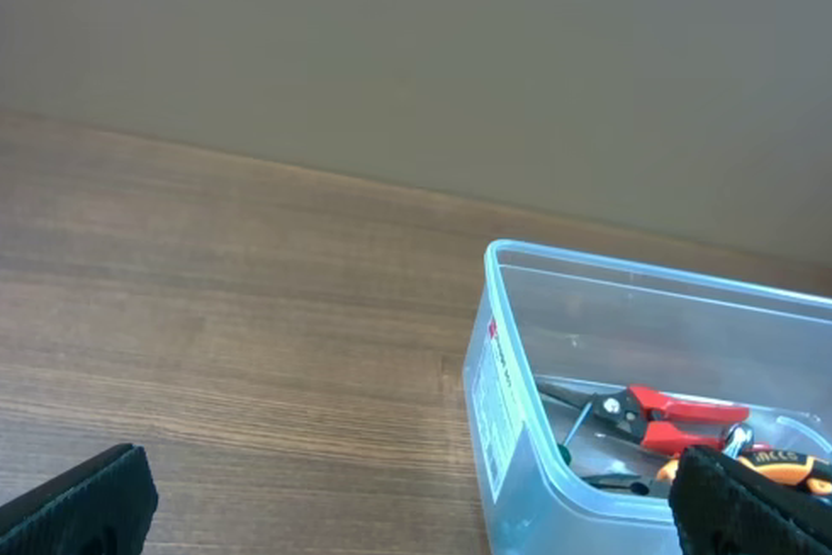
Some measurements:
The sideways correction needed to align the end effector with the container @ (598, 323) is 12 cm right.
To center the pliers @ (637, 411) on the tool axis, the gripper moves 15 cm right and 17 cm down.
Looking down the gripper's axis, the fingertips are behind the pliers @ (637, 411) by 22 cm.
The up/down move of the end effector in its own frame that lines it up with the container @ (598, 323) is 12 cm down.
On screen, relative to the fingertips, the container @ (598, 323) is higher.
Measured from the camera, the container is 37 cm away.
